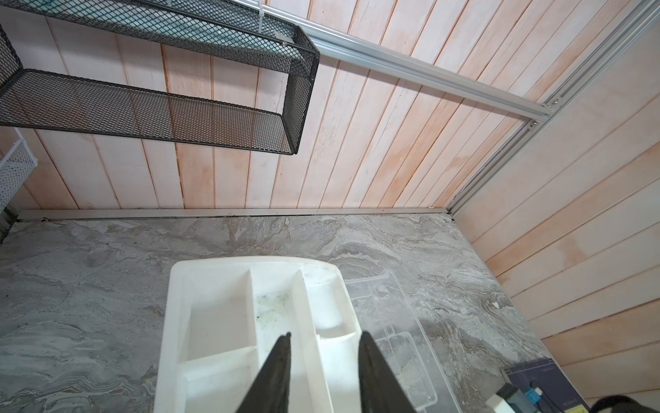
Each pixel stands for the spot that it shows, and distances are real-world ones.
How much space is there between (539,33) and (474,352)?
65.6cm

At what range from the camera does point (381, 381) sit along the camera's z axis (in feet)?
0.223

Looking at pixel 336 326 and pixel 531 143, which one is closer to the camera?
pixel 336 326

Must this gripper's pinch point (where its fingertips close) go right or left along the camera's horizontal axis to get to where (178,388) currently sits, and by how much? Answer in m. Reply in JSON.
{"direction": "left", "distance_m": 0.096}

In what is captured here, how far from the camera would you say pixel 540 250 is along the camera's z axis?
65.4 cm

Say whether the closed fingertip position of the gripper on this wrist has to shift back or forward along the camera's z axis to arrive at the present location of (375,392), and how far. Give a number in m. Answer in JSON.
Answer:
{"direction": "back", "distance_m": 0.029}

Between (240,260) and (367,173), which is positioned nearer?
(240,260)

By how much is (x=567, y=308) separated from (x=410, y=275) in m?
0.427

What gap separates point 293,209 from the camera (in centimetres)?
64.2

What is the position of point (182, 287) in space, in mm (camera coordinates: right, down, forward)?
(-111, 56, 181)

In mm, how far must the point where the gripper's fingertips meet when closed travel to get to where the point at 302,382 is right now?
153

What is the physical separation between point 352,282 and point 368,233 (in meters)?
0.159

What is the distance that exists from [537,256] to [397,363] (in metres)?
0.535

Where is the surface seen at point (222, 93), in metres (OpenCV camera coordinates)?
(-0.177, -0.192, 0.402)

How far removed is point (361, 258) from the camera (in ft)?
1.922

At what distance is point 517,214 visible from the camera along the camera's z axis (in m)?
0.697

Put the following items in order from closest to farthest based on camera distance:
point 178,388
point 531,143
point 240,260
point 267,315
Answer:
point 178,388 → point 240,260 → point 267,315 → point 531,143

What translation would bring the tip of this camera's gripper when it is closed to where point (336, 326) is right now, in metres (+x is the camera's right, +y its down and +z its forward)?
(0.013, 0.065, 0.153)

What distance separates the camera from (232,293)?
0.222 metres

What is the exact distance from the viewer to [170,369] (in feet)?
0.492

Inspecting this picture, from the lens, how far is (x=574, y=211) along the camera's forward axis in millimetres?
591

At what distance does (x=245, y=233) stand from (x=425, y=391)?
0.467 meters

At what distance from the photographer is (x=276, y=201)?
24.18 inches

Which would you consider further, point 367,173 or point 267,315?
point 367,173

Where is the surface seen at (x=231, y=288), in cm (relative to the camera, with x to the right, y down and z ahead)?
(-8.7, 6.8, 21.7)

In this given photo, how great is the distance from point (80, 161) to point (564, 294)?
3.704 feet

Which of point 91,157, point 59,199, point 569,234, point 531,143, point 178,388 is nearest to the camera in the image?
point 178,388
